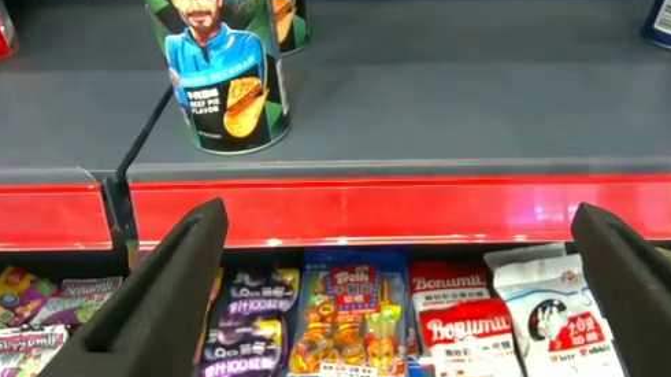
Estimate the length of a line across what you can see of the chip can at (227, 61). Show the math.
Real size ≈ 6.1 cm
Endpoints: (168, 71), (278, 54)
Apparent size = sqrt((278 - 168)^2 + (71 - 54)^2) = 111 px
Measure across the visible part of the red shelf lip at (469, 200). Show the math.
Real size ≈ 3.8 cm
Endpoints: (469, 177), (470, 241)
Apparent size = sqrt((470 - 469)^2 + (241 - 177)^2) = 64 px
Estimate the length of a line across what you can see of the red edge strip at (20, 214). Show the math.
Real size ≈ 4.1 cm
Endpoints: (20, 185), (21, 250)
Apparent size = sqrt((21 - 20)^2 + (250 - 185)^2) = 65 px
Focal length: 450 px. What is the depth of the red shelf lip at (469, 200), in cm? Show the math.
Depth = focal length * real size / apparent size = 450 * 3.8 / 64 = 26.7 cm
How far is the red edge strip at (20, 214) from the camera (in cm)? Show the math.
Depth = focal length * real size / apparent size = 450 * 4.1 / 65 = 28.4 cm
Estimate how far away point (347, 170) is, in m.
0.263
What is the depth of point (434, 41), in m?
0.397
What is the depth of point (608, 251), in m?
0.108
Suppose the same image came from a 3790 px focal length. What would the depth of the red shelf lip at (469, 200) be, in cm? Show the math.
Depth = focal length * real size / apparent size = 3790 * 3.8 / 64 = 225.0 cm
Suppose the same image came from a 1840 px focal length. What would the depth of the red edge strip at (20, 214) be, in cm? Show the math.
Depth = focal length * real size / apparent size = 1840 * 4.1 / 65 = 116.1 cm
